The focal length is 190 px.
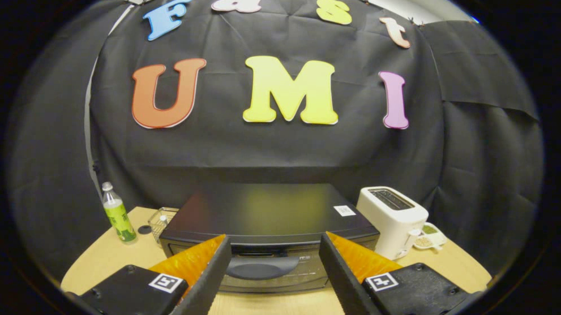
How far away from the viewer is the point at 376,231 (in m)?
0.226

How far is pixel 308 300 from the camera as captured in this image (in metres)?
0.246

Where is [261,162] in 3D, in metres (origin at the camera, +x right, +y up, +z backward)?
(-0.062, -0.019, -0.611)

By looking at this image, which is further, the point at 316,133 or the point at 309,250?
the point at 316,133

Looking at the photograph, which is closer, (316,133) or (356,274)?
(356,274)

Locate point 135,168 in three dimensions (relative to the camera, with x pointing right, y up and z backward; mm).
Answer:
(-553, -38, -546)

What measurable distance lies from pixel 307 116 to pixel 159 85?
573mm

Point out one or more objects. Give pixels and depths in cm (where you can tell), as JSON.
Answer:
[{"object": "black toaster oven", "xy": [265, 213], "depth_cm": 28.0}, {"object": "small white dish", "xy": [429, 237]}, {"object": "curved door handle", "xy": [260, 268], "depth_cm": 18.1}, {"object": "white slot toaster", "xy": [392, 219], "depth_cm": 31.4}, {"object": "clear container", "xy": [162, 221]}, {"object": "green-labelled bottle", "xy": [115, 215]}]

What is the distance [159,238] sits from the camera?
0.191 meters

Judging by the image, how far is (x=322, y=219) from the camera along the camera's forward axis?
10.36 inches

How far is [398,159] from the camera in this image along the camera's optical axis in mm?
711

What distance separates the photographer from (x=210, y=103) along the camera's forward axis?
22.81 inches

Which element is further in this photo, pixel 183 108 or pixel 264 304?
pixel 183 108

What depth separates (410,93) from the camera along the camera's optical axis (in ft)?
2.240

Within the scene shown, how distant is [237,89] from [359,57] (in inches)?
22.08

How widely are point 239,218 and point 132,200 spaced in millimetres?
633

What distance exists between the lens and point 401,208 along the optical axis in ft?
1.117

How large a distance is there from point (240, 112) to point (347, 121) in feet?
1.268
